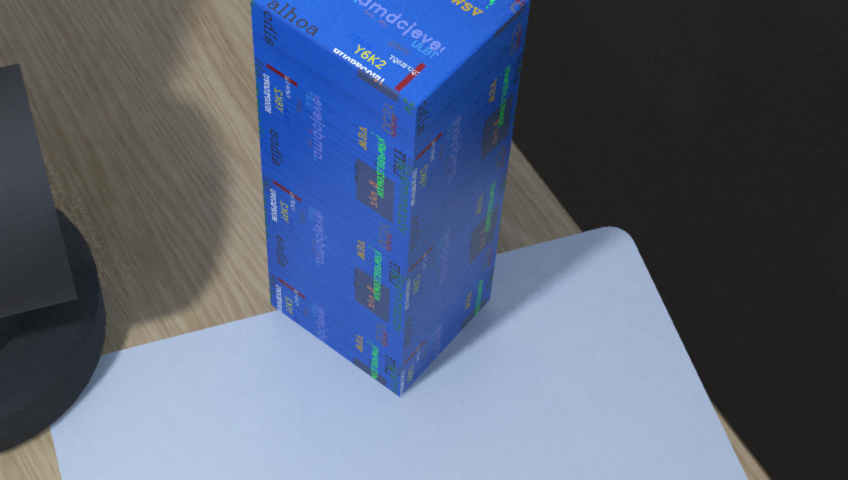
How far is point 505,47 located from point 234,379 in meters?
0.22

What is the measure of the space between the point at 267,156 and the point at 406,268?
0.07m

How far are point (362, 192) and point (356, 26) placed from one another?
0.246ft

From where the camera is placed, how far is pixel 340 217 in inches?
26.68

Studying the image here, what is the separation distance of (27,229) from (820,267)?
65.8 cm

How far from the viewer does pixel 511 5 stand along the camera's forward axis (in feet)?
2.01

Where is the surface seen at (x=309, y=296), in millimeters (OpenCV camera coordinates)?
(-51, 25, 748)

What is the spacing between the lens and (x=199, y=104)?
84.8cm

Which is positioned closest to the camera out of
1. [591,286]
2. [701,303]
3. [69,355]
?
[69,355]

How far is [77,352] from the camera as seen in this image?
727 mm

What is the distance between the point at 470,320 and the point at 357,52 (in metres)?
0.21

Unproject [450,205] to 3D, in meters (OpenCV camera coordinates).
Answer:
(0.011, -0.014, 0.670)

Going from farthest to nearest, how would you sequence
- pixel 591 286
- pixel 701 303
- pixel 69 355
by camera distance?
pixel 701 303 → pixel 591 286 → pixel 69 355

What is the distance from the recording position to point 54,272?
66.4 cm

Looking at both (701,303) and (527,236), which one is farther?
(701,303)

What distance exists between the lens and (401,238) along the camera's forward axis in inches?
25.83

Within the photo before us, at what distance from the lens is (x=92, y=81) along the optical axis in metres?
0.85

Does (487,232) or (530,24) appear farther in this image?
(530,24)

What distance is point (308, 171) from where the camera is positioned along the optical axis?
2.196 feet

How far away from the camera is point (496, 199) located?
714 millimetres

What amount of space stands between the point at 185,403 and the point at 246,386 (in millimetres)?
28

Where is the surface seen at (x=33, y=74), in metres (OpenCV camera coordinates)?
(-0.199, -0.084, 0.855)
